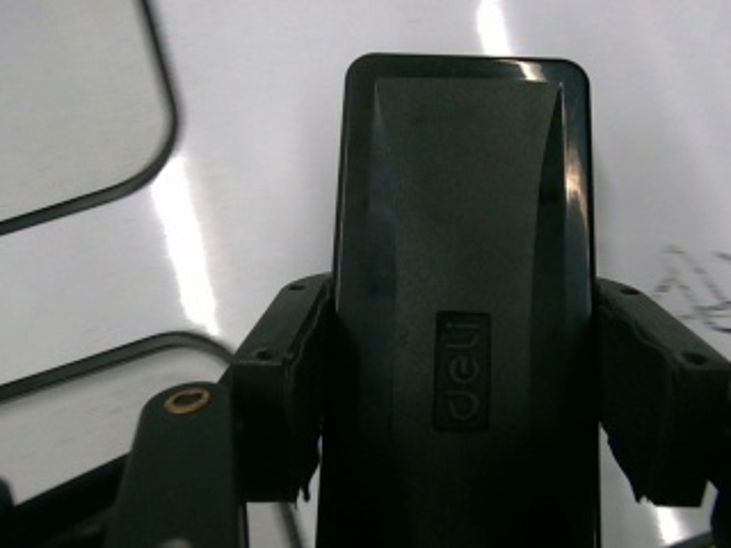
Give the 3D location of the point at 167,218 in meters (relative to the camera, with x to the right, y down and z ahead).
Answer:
(-0.049, -0.014, 0.127)

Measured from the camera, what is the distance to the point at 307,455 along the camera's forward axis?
0.245 ft

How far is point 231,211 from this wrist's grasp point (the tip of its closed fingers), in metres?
0.058

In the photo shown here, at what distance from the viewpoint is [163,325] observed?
0.402 ft

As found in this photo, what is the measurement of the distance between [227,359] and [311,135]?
6.0 cm

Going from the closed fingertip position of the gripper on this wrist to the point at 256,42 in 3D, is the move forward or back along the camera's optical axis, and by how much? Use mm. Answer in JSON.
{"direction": "forward", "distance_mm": 23}

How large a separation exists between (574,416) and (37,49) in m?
0.159

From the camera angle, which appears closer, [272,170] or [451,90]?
[451,90]

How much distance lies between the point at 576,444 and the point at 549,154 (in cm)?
4.7

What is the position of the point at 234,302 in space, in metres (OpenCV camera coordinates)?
(-0.031, 0.007, 0.123)

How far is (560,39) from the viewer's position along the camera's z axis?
0.430ft

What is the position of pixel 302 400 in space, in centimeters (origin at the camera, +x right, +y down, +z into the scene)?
(-0.9, 1.8, 7.0)

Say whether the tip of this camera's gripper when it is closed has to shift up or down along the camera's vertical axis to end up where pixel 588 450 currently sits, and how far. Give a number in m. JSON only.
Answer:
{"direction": "down", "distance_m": 0.021}

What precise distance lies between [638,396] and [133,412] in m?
0.110

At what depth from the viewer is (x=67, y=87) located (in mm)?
137

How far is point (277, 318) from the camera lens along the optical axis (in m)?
0.079

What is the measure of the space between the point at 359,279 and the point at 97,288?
7.7 centimetres

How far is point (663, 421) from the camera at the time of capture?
0.062 metres

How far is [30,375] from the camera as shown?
4.78 inches

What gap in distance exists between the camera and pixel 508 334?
76 millimetres

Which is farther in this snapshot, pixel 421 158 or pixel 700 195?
pixel 700 195

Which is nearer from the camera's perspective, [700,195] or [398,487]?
[398,487]

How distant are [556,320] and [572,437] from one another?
0.058 feet

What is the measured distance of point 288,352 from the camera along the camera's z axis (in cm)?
6.8

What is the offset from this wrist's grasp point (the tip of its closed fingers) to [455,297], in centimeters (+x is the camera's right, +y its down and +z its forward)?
(-0.4, -0.3, -3.4)
